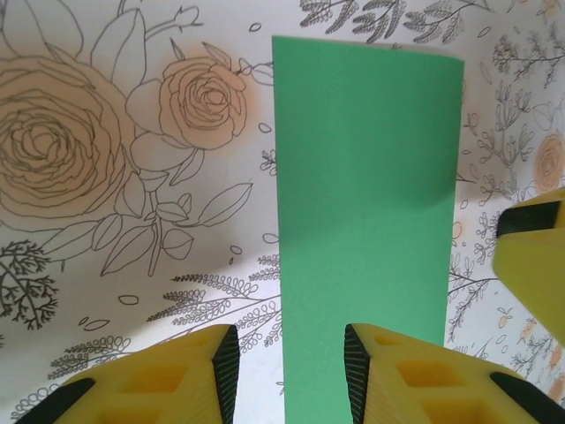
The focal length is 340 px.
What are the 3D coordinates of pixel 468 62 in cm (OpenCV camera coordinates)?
(8.5, -7.0, 15.8)

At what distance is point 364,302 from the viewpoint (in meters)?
0.15

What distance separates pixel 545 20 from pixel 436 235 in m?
0.14

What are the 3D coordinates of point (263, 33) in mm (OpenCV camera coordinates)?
(-7, -55, 106)

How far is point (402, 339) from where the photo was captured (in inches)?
3.07

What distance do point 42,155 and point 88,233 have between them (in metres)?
0.02

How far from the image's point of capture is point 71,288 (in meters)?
0.09

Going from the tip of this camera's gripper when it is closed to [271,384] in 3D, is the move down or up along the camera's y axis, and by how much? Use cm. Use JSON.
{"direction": "down", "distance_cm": 3.1}

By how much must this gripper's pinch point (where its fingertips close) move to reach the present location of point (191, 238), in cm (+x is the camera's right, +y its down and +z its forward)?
(-3.1, -2.7, 1.1)

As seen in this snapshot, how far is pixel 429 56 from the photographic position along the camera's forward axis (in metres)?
0.14

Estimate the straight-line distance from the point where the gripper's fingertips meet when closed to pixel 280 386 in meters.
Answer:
0.05

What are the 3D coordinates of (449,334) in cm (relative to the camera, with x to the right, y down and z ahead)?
(9.0, 6.7, 18.8)

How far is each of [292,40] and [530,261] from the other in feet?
0.34

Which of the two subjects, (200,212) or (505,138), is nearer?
(200,212)

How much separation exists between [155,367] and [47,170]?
0.05m

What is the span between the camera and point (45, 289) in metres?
0.09

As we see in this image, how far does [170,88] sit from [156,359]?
69 mm

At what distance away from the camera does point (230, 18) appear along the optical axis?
10.0 cm

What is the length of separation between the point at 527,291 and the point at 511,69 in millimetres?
125

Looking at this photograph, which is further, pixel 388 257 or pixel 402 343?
pixel 388 257

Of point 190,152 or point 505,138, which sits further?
point 505,138

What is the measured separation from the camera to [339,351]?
0.477 feet

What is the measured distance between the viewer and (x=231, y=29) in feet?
0.33

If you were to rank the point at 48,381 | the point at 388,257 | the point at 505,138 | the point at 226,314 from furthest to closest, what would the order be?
the point at 505,138 > the point at 388,257 > the point at 226,314 > the point at 48,381

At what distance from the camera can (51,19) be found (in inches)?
3.11

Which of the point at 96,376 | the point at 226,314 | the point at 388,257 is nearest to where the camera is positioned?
the point at 96,376

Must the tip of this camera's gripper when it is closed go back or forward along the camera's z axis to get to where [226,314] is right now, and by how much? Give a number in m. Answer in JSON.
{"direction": "forward", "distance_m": 0.021}
